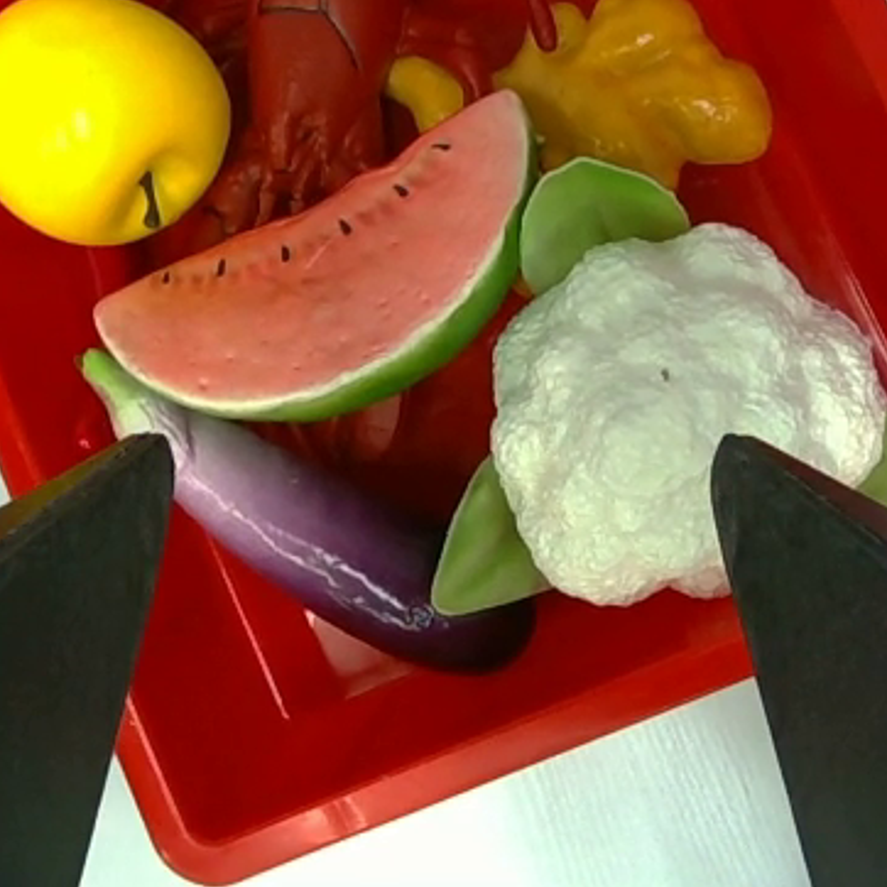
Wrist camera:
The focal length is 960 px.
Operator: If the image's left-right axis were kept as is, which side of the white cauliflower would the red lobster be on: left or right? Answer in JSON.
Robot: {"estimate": "left"}
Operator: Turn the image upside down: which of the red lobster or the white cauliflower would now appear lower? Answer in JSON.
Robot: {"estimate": "the red lobster"}
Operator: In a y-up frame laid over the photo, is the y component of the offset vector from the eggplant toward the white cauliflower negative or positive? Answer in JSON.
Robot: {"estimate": "positive"}
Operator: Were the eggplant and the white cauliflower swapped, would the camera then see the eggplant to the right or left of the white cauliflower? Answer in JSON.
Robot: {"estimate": "right"}
